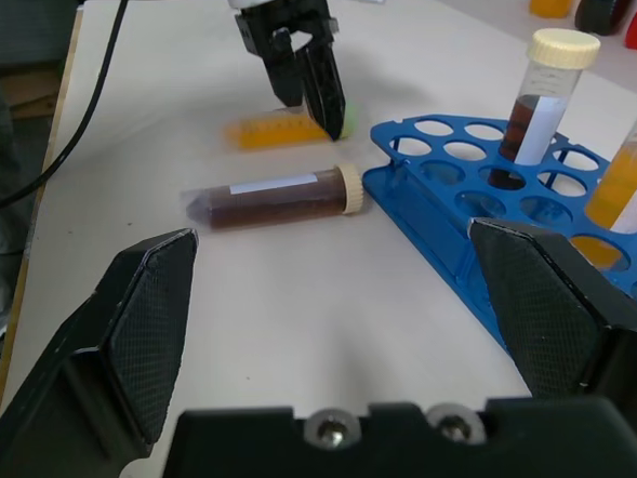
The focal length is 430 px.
[INFO] farther-by the surface at <226, 125> vs the surface at <289, 188> (inches): 4.3
[INFO] distance from camera to the surface at <196, 209> (inches): 10.6
[INFO] the surface at <101, 217> camera distance (inches): 11.1
[INFO] true distance the surface at <334, 180> to the surface at <437, 308> (inches): 4.1
[INFO] more distant: the surface at <334, 180> or the surface at <437, 308>: surface at <334, 180>
